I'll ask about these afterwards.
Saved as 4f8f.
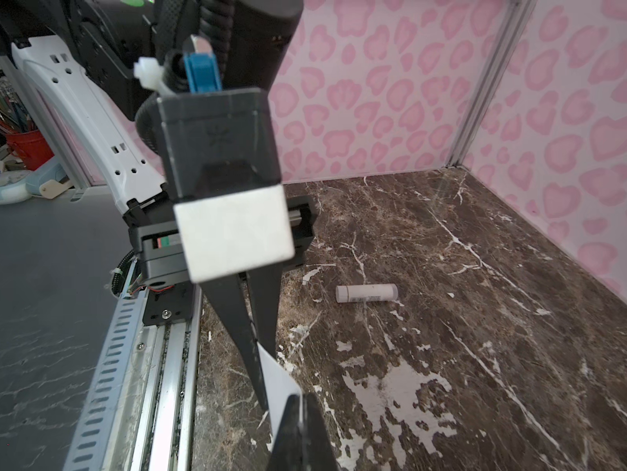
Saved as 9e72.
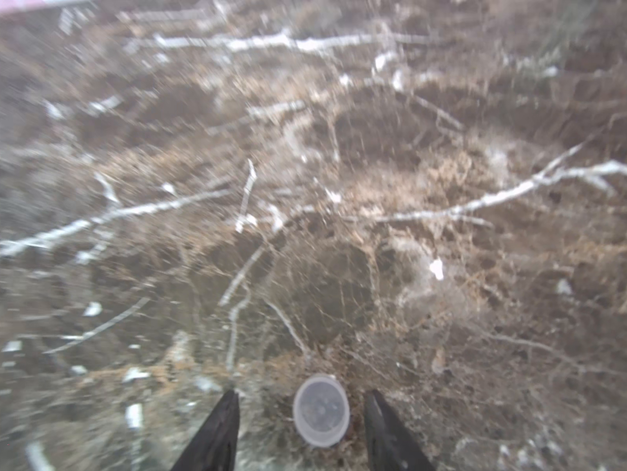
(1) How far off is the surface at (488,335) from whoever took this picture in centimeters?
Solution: Approx. 14.8 cm
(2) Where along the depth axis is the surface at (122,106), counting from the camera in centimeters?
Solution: Approx. 22.8 cm
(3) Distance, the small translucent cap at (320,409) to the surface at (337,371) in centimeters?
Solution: Approx. 1.9 cm
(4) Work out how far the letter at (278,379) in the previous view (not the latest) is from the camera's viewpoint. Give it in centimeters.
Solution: Approx. 13.1 cm
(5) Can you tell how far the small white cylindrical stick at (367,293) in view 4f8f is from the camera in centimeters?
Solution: Approx. 42.6 cm
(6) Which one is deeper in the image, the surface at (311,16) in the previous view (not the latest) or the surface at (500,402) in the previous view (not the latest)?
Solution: The surface at (311,16) in the previous view (not the latest)
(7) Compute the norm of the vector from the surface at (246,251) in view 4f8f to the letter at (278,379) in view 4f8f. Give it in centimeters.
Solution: Approx. 8.7 cm
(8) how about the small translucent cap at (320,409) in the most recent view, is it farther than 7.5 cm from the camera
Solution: Yes
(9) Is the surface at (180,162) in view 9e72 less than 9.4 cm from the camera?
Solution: No
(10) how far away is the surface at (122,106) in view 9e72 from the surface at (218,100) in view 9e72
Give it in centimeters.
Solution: Approx. 8.9 cm
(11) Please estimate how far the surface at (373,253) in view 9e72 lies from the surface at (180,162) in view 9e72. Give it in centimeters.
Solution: Approx. 15.9 cm
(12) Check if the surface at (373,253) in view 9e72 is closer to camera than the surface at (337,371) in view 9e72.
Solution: No
